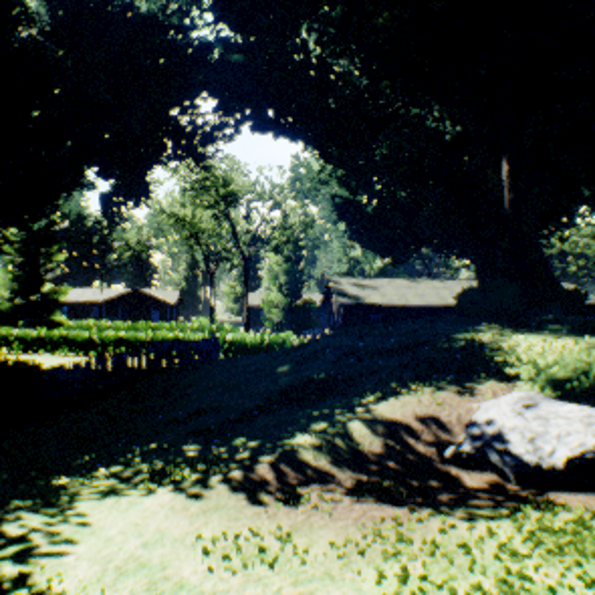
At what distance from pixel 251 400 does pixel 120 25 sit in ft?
71.7

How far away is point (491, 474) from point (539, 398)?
7.86 feet

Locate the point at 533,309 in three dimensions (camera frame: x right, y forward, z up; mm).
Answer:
(8525, 24861, -185)

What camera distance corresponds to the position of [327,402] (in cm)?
1654

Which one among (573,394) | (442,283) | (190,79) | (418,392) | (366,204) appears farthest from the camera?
(442,283)

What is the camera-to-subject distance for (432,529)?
32.9 feet

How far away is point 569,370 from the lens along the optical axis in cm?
1469

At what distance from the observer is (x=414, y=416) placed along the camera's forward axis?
1464cm

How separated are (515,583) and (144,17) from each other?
32073mm

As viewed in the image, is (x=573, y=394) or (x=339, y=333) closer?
(x=573, y=394)

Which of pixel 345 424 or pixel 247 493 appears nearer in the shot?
pixel 247 493

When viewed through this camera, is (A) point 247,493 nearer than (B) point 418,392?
Yes

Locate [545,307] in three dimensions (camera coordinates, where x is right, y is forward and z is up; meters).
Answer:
(9.43, 26.16, -0.12)

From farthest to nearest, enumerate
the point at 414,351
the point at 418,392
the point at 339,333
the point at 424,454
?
the point at 339,333
the point at 414,351
the point at 418,392
the point at 424,454

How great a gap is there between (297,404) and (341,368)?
3919 millimetres

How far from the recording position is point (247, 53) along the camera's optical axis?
30.8 m

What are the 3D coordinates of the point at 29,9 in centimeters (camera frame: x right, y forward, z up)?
(-1439, 3126, 1533)

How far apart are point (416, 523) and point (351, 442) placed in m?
3.56

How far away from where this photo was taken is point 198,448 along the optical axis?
47.2 feet

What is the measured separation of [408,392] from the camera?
51.8 feet

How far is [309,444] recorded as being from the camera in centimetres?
1331

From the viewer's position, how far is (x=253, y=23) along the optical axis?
3087 centimetres

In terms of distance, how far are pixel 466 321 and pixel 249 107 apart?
13.0 meters
